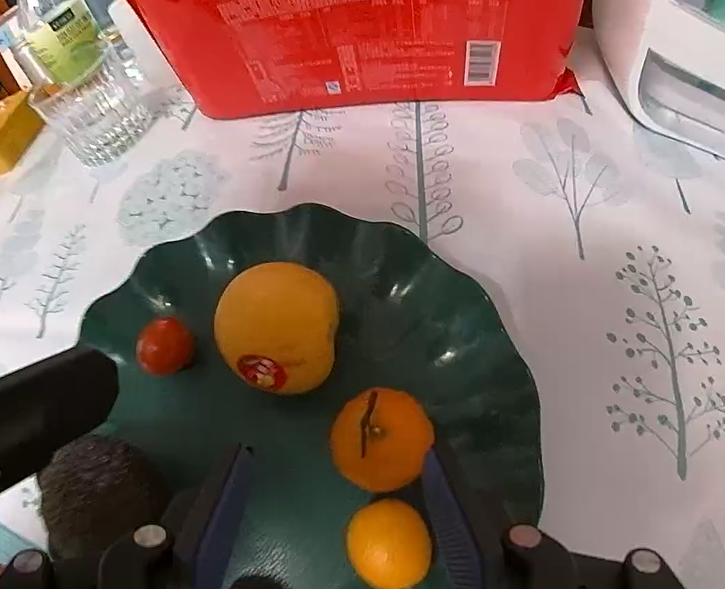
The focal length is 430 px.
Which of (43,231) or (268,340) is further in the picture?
(43,231)

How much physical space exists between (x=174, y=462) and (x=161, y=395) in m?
0.036

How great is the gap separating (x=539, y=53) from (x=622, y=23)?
8.0 cm

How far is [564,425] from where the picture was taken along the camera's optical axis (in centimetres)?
17.8

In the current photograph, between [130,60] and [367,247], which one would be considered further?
[130,60]

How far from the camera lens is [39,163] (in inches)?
13.42

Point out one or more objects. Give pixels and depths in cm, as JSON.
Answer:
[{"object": "smaller mandarin", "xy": [389, 545], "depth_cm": 13.5}, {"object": "sticker", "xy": [261, 372], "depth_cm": 16.7}, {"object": "dark green wavy plate", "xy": [510, 364], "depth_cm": 16.9}, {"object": "dark avocado", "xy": [102, 490], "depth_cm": 12.9}, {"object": "stemmed mandarin", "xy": [382, 439], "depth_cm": 14.8}]

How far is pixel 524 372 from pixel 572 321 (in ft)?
0.189

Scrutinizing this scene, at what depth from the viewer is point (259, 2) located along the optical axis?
20.3 cm

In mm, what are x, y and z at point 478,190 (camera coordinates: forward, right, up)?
(246, 69, 63)

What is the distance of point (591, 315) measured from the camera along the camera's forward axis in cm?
20.1

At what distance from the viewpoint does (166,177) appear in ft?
0.941

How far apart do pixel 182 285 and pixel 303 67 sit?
163mm

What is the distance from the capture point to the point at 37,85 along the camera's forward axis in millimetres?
363

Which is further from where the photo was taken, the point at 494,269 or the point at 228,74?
the point at 228,74

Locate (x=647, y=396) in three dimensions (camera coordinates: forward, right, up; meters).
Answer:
(0.177, 0.144, -0.047)

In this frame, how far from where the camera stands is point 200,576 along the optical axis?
65mm

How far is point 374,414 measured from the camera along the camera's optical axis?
15.2cm
